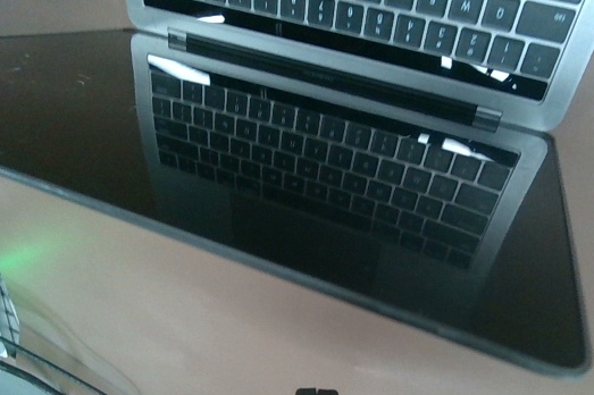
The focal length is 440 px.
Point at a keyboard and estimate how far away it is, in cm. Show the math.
Position in the image: (388, 181)
Endpoints: (153, 119), (493, 211)
Size in the image = sqrt((493 - 153)^2 + (211 - 119)^2) = 352 px
Physical size: about 15.5 cm
Depth = focal length * physical size / size in the image = 440 * 15.5 / 352 = 19.4 cm
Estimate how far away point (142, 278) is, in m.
0.474
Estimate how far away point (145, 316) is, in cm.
50.8
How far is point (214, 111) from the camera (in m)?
0.218
